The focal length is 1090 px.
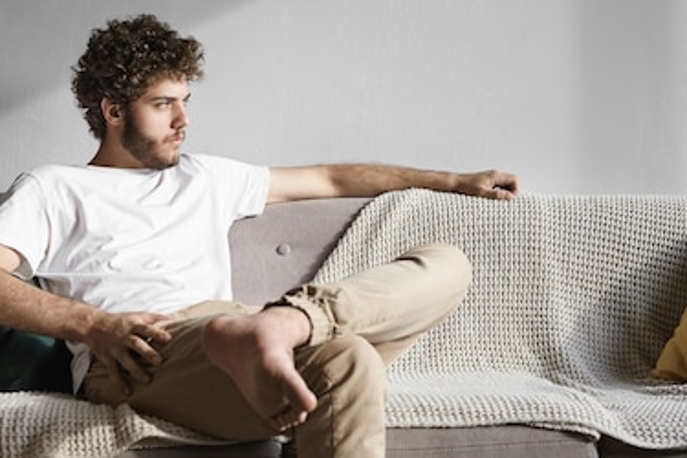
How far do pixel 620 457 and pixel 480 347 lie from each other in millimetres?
545

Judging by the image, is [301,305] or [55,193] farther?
[55,193]

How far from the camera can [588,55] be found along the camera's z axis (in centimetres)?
263

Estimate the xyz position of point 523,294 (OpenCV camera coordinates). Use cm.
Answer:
(38, 14, 234)

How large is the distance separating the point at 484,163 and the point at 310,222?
48 cm

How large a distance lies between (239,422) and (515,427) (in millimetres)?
451

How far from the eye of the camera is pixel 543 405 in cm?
181

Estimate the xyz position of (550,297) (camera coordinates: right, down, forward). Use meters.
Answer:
(0.44, 0.14, 2.32)

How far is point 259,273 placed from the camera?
2420 millimetres

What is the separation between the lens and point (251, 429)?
1736mm

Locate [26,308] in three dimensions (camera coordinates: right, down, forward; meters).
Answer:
(-0.56, 0.14, 1.94)

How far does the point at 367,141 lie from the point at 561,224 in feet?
1.79

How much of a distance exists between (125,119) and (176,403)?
756mm

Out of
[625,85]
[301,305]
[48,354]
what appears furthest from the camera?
[625,85]

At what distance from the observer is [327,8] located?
8.74ft

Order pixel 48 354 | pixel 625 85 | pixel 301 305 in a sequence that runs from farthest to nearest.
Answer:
pixel 625 85 → pixel 48 354 → pixel 301 305

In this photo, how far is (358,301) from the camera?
176 centimetres

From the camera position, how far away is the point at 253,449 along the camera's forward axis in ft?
5.87

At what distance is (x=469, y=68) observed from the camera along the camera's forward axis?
2645 millimetres

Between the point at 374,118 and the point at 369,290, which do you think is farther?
the point at 374,118

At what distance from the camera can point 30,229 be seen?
2.13 meters

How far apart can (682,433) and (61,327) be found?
3.49ft

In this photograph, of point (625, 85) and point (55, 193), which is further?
point (625, 85)
